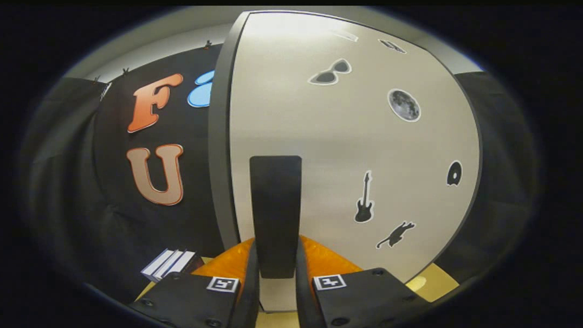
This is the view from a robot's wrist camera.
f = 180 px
**Question:** Does the black vertical handle stretch wider than 2 centimeters?
[A] Yes
[B] No
**Answer:** [A]

**Question:** Report the depth value at the black vertical handle.
[A] 10.7 centimeters
[B] 20.3 centimeters
**Answer:** [A]

